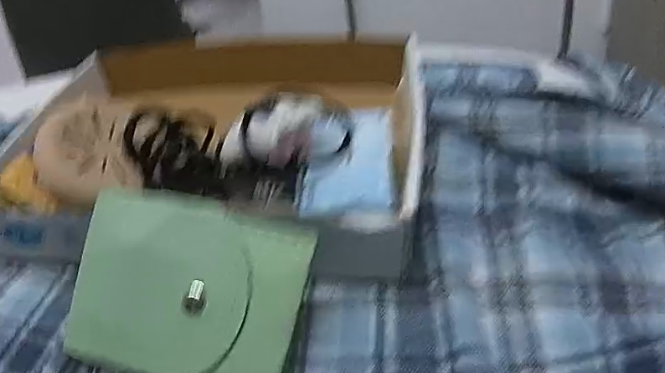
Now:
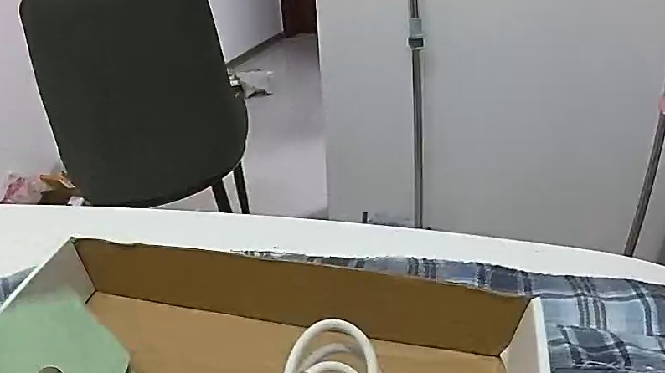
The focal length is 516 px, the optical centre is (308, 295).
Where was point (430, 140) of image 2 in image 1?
hidden
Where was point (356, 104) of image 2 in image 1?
[295, 18]
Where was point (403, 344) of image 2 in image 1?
[329, 88]
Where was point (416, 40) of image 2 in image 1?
out of view
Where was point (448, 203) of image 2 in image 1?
hidden
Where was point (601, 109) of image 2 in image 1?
[520, 3]
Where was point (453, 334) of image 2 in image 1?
[361, 74]
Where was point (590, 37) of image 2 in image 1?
out of view
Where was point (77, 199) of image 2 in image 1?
hidden
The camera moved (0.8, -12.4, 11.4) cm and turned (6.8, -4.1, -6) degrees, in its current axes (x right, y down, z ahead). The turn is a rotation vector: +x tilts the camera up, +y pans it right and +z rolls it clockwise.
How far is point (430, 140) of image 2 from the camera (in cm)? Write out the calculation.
Same point in image 1: hidden, so can't triangulate
Estimated depth ≈ 123.5 cm
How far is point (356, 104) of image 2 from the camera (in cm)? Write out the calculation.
Same point in image 1: (295, 18)
Lens distortion: too large to triangulate
Estimated depth ≈ 124.9 cm
